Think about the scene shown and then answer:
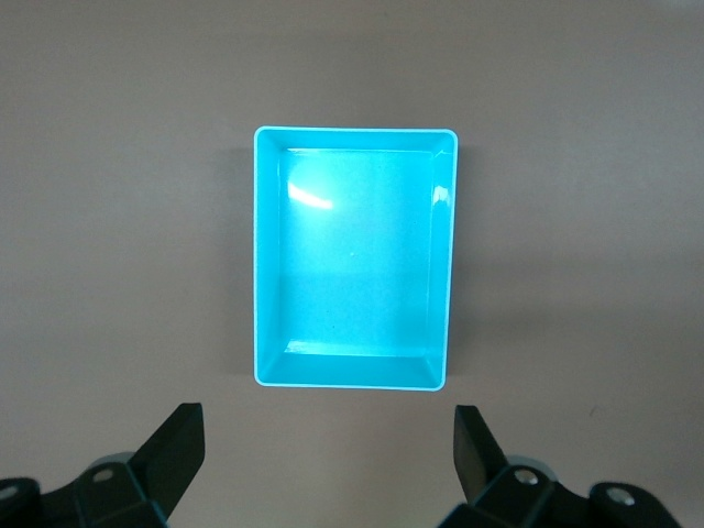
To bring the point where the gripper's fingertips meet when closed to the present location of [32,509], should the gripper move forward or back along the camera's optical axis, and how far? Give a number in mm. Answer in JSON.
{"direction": "back", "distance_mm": 65}

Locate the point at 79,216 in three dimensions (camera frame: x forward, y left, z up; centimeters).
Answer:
(61.9, 40.4, 7.7)

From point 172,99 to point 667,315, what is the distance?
78.4 cm

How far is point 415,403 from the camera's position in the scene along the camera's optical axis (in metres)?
0.647

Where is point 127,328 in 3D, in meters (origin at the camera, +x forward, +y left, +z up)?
(0.639, 0.344, -0.090)

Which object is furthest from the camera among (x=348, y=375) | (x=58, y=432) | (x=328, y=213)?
(x=58, y=432)

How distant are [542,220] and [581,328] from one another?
0.172m

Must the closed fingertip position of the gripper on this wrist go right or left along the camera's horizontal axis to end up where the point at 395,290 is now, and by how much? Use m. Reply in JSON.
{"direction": "right", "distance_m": 0.069}

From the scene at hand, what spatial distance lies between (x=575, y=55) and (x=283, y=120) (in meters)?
0.416

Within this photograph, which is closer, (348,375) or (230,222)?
(348,375)

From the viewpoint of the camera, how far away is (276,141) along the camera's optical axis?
1.843 feet

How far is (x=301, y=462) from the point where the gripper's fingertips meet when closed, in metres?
0.557

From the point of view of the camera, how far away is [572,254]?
2.022ft

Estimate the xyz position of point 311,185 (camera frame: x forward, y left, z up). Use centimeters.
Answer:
(61.0, 6.2, 11.9)

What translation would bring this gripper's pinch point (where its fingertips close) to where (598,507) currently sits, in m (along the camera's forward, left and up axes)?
(-0.071, -0.064, 0.010)

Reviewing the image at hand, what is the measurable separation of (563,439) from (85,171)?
819 millimetres

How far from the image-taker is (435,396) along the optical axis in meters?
0.645

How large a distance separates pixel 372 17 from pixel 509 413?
608mm

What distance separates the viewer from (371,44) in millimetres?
586

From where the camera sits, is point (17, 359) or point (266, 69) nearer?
point (266, 69)

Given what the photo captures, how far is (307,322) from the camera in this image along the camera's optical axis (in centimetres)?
63.5

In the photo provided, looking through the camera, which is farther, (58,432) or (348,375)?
(58,432)

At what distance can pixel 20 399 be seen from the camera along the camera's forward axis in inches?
25.75

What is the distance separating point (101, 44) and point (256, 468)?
0.660m

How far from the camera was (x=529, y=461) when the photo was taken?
25.84 inches

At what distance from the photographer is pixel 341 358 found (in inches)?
24.86

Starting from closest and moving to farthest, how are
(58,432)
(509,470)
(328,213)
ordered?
(509,470), (328,213), (58,432)
